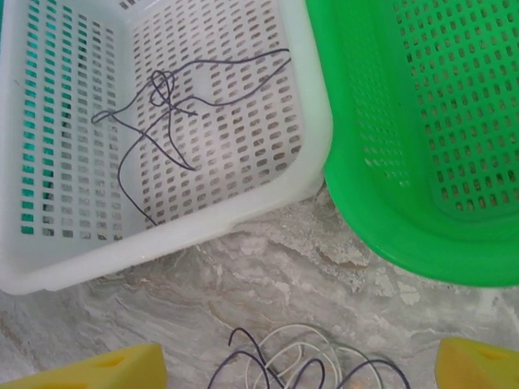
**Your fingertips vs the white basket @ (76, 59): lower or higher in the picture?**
In the picture, the fingertips appear lower than the white basket @ (76, 59).

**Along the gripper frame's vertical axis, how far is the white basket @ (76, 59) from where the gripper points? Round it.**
Move the gripper 3 inches up.

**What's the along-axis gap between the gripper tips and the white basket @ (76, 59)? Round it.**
About 12 inches along the axis.

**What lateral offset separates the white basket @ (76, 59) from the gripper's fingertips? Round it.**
It comes to 8 inches to the left.

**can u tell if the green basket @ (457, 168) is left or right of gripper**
Should be right.

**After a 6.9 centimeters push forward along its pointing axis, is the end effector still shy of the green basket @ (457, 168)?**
yes

